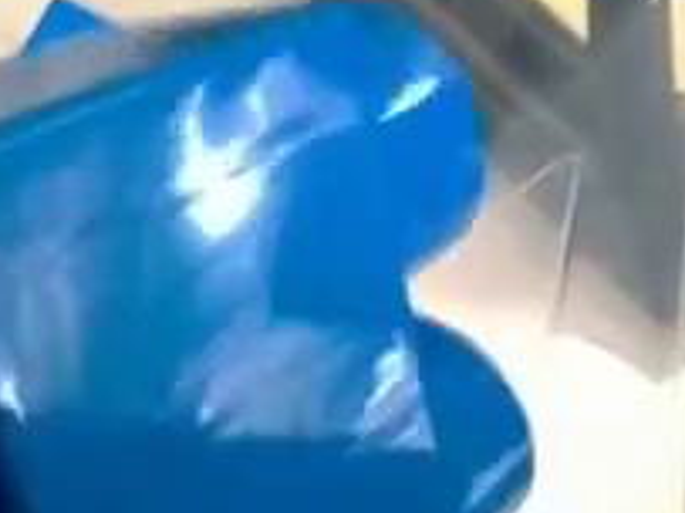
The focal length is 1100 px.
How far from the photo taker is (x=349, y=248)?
83 millimetres

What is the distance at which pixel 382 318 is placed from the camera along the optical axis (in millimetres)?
85

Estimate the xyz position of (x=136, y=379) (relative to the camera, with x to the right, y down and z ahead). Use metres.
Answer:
(-0.013, 0.008, 0.072)

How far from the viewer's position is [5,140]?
66 millimetres

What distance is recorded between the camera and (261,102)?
0.256 feet

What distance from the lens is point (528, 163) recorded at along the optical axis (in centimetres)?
40.8

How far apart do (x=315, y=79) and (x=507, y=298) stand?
0.984 ft

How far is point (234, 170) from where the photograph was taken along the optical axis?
7.7 centimetres

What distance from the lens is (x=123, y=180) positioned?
0.07 m

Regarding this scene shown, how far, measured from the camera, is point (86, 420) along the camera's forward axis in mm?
70

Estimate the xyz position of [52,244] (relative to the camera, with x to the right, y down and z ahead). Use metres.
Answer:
(-0.018, -0.001, 0.068)

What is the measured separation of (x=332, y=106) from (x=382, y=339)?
1.8 cm

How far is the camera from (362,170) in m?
0.09

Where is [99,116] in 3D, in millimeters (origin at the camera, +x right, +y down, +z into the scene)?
(-15, -9, 70)
